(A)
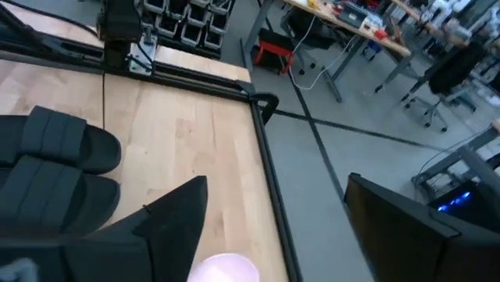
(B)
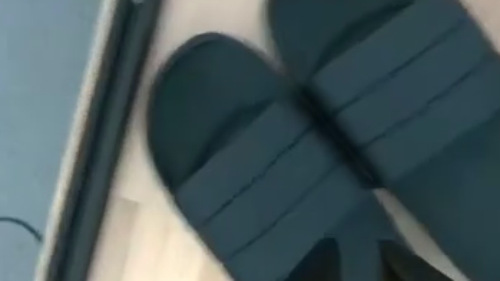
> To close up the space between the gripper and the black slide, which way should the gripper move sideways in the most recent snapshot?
Right.
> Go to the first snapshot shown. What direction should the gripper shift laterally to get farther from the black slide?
Right.
